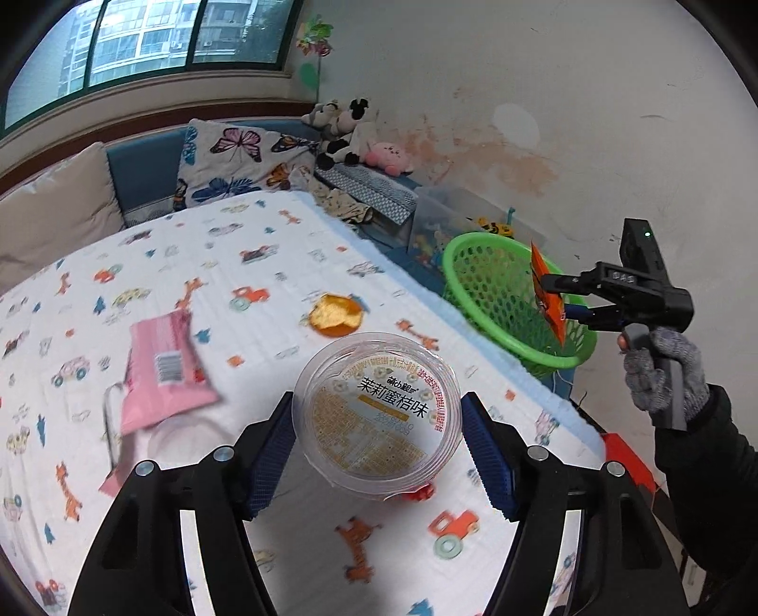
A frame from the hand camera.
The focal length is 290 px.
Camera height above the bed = 8.2 inches
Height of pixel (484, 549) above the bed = 0.0 inches
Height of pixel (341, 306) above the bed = 0.8 inches
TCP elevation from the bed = 3.7 inches
